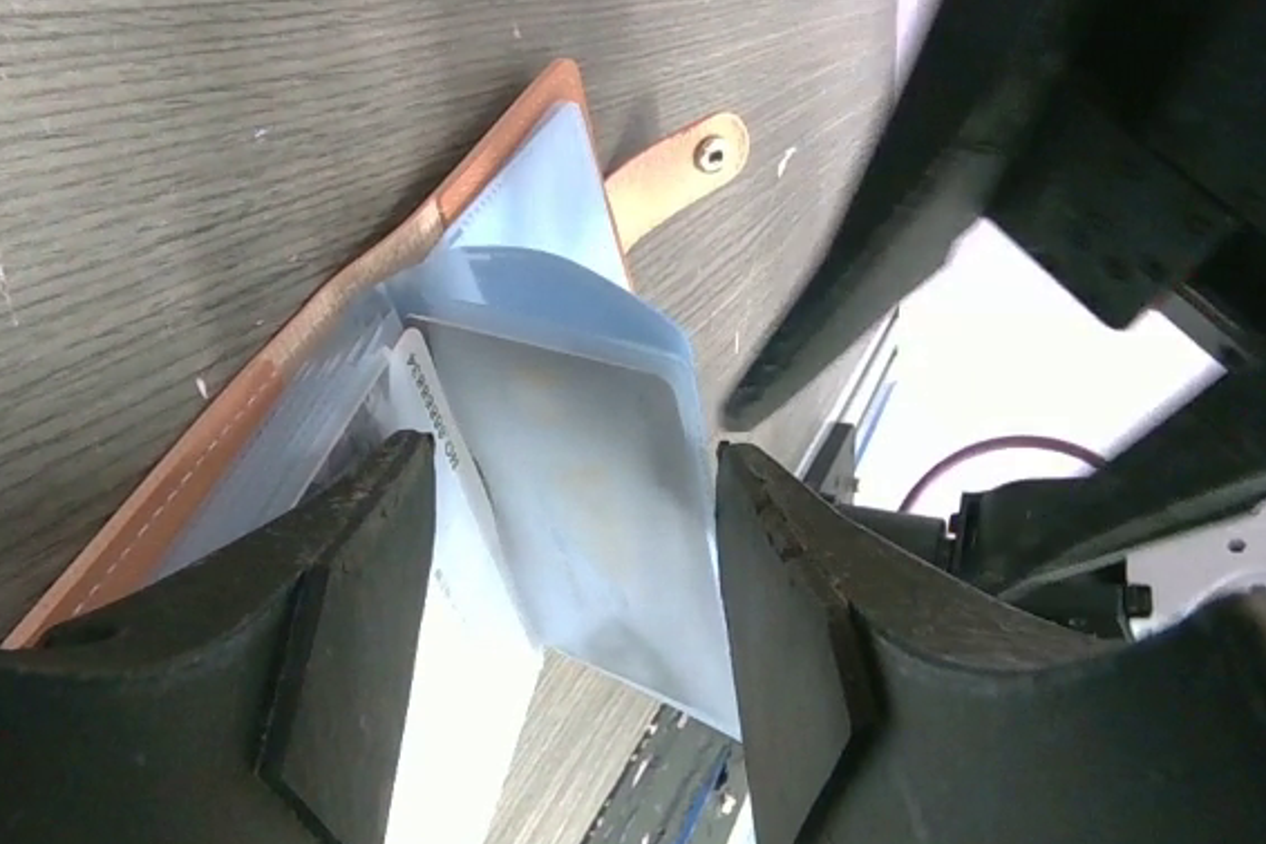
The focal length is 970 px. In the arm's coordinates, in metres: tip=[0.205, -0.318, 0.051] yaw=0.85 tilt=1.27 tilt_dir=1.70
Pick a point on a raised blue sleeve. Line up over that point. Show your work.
Raised blue sleeve: pixel (533, 278)
Where the gripper would land: (569, 457)
Gap right in the picture ~ 0.007 m, ignoring height (the point only appears left of the landing spot because of the viewpoint)
Gap up in the picture ~ 0.028 m
Picture right, in the arm's axes = (cos(yaw), sin(yaw)) = (cos(0.85), sin(0.85)) = (0.660, 0.751)
Picture up, in the arm's axes = (-sin(yaw), cos(yaw)) = (-0.751, 0.660)
Move = gap right * picture right + gap up * picture up = 0.007 * (0.660, 0.751) + 0.028 * (-0.751, 0.660) = (-0.016, 0.024) m
Goal = tip + move = (0.205, -0.318) + (-0.016, 0.024) = (0.189, -0.294) m
Distance to move = sqrt((-0.016)**2 + 0.024**2) = 0.029 m
Lined up to begin with (within 0.02 m)? 0.029 >= 0.02, so no
